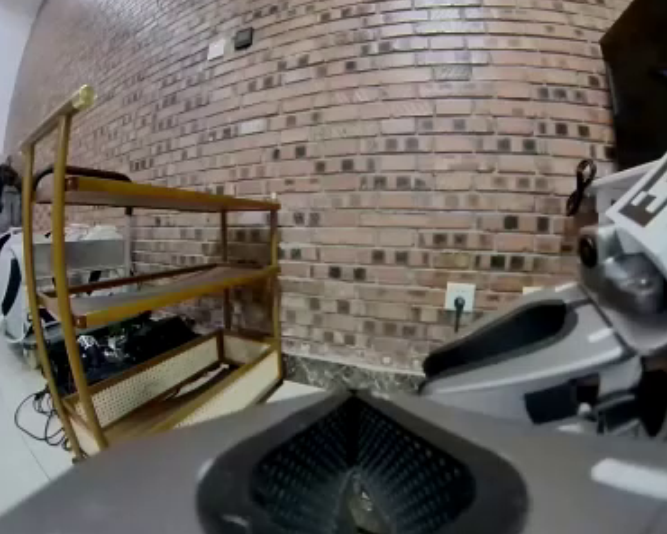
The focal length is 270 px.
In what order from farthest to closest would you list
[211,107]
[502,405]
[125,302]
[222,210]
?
[211,107]
[222,210]
[125,302]
[502,405]

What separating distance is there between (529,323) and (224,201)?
66.7 centimetres

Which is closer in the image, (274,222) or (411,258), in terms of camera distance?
(411,258)

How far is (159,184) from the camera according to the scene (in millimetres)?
1155

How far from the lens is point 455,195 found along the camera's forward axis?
75.6 centimetres

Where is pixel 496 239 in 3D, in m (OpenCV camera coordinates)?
(0.485, -0.082, 0.732)

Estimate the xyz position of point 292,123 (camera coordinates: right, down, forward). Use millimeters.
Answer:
(-147, -509, 895)

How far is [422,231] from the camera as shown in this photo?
0.805 m

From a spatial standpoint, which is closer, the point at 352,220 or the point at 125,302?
the point at 125,302

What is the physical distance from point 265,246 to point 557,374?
977 millimetres

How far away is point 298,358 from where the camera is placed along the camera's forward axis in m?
0.991

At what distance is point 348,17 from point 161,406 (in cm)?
147.4

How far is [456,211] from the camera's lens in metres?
0.761

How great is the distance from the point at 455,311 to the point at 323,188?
584 mm

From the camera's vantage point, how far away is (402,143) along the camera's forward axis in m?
0.785

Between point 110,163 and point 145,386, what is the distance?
4.400 feet

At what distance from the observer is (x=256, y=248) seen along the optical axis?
3.317ft

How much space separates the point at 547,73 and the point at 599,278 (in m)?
0.939

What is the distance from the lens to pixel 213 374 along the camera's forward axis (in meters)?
1.001

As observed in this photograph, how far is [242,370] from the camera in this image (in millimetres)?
752

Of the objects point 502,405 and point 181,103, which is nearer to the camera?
point 502,405

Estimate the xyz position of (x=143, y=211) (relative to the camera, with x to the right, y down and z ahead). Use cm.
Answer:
(-96.5, -27.3, 121.9)

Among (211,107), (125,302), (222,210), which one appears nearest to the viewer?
(125,302)
